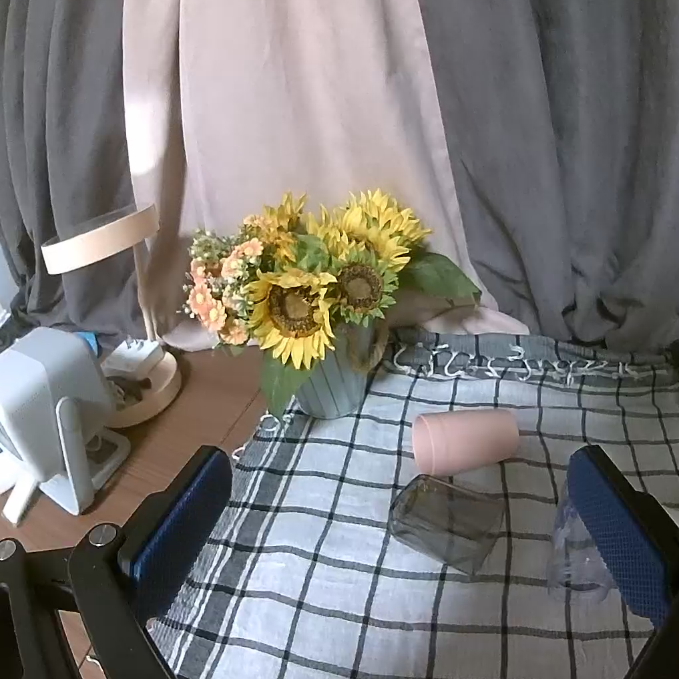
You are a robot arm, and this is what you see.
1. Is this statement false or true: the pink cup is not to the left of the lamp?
true
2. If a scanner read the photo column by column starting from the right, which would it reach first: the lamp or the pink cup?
the pink cup
